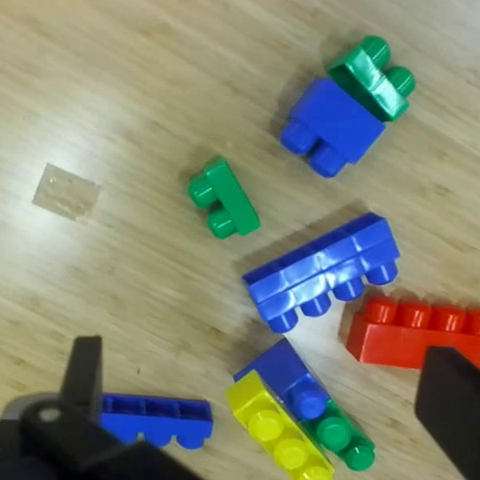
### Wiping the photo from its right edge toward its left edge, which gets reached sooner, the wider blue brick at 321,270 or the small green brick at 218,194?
The wider blue brick.

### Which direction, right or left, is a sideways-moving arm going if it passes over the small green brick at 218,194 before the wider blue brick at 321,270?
Right.

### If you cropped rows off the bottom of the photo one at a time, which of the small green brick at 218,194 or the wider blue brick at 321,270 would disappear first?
The wider blue brick.

